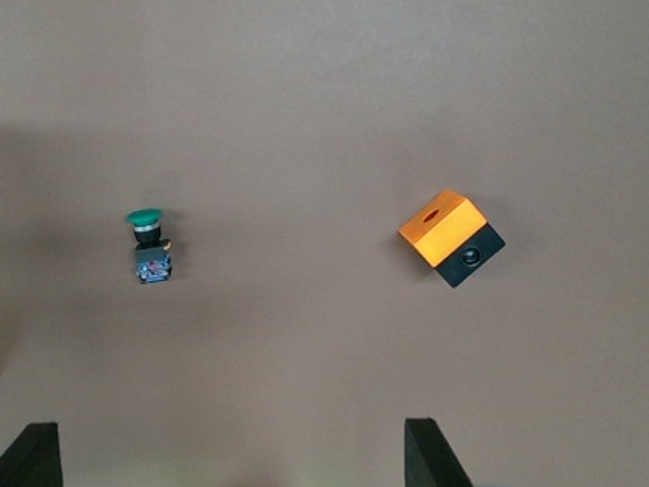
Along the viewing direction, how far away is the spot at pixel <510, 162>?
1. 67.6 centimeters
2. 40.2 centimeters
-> 1
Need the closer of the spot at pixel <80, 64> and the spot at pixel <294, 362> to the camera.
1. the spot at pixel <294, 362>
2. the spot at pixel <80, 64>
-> 2
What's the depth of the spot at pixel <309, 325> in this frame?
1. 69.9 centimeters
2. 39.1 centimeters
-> 1
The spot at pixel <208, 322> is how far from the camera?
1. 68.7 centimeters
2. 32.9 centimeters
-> 1
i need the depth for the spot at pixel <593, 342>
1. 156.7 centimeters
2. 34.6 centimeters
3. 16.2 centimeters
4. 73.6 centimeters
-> 4
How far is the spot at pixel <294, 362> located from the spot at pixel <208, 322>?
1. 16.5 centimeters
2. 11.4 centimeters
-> 2
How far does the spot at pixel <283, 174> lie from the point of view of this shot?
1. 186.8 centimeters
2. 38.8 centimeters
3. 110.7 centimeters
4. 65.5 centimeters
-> 4
